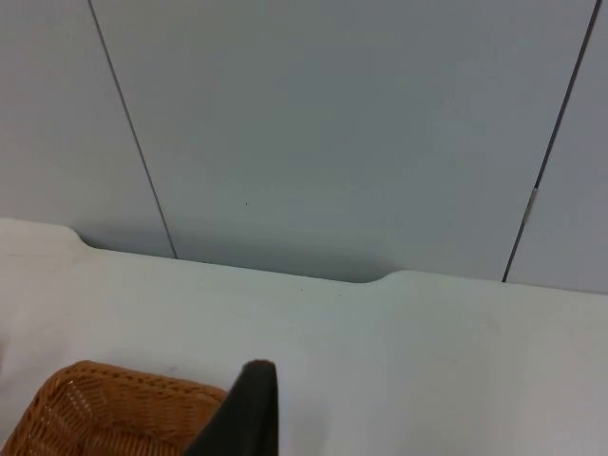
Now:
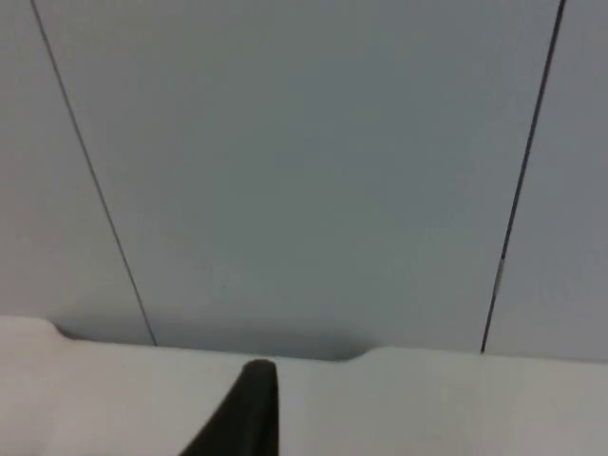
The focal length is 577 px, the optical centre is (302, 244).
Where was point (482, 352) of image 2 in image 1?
[504, 281]
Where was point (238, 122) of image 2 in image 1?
[269, 26]
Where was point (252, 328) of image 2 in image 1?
[272, 246]
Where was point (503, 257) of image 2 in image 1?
[537, 185]
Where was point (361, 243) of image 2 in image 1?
[389, 164]
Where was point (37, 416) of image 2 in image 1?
[60, 319]
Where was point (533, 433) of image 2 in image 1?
[548, 362]
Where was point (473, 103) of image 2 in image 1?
[524, 13]
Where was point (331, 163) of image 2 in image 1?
[364, 76]
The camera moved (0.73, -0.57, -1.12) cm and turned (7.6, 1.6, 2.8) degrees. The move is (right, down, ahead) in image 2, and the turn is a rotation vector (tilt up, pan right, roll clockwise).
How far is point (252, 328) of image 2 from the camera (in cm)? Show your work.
In image 1: (272, 246)
Lens distortion: small
Without the rotation = (272, 246) rotated by (-7.6, -1.6, -2.8) degrees = (257, 325)
Shift in x = 257 − 252 = 5 px, too small to triangulate
Estimated depth ≈ 69.4 cm
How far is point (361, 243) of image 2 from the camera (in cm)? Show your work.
In image 1: (389, 164)
Lens distortion: small
Without the rotation = (389, 164) rotated by (-7.6, -1.6, -2.8) degrees = (370, 237)
Shift in x = 370 − 361 = 9 px, too small to triangulate
Estimated depth ≈ 57.2 cm
